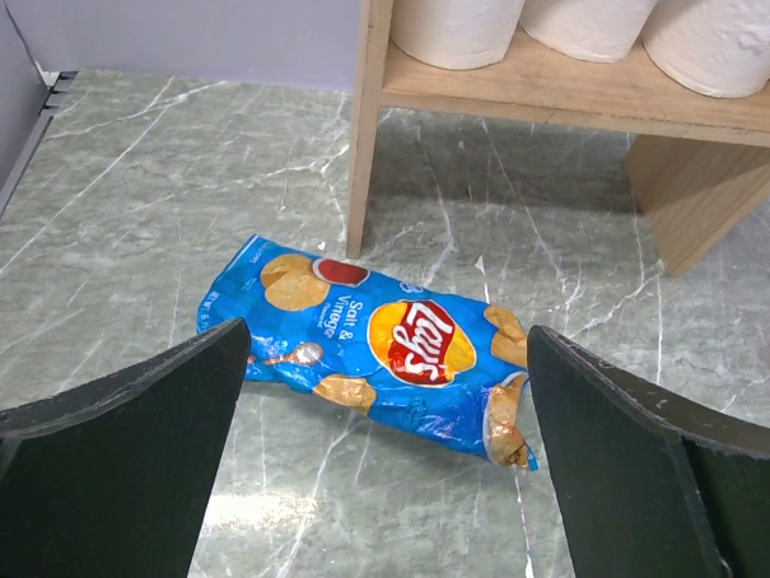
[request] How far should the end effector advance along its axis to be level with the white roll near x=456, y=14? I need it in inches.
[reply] 11.6 in from the fingertips.
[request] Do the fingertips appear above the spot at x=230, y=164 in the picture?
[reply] No.
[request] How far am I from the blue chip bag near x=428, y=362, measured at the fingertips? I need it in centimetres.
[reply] Estimated at 26.3 cm.
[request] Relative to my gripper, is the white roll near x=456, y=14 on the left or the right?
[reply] My answer: right.
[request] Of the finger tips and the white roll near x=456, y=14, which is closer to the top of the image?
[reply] The white roll near x=456, y=14 is nearer the top of the image than the finger tips.
